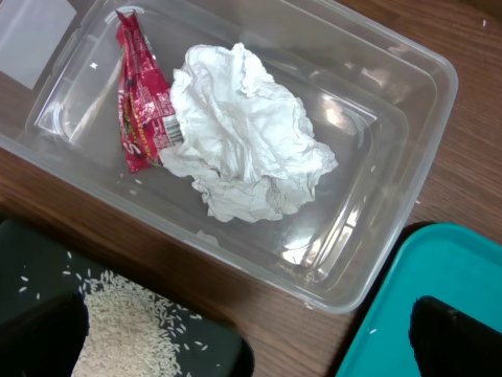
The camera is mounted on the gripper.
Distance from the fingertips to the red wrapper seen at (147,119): twenty-four centimetres.
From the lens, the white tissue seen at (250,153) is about twenty-nine centimetres away.
